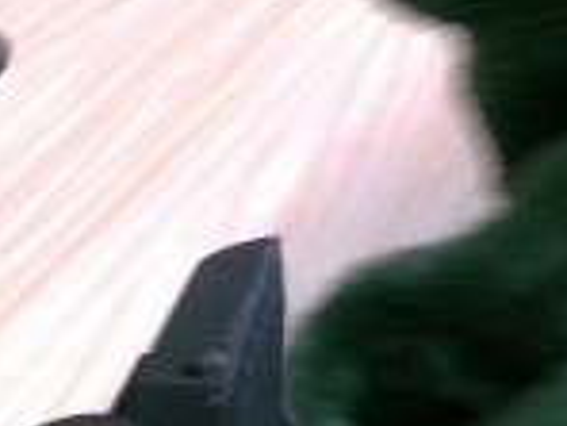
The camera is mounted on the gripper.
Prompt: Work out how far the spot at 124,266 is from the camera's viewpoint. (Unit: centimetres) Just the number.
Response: 27.4

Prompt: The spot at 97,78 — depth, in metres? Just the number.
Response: 0.341

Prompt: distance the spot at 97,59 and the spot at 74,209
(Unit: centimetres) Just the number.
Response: 8.2

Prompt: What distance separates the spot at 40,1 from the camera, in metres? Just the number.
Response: 0.380

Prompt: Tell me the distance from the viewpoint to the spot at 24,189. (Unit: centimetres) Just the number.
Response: 30.2

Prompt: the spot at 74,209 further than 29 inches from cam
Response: no

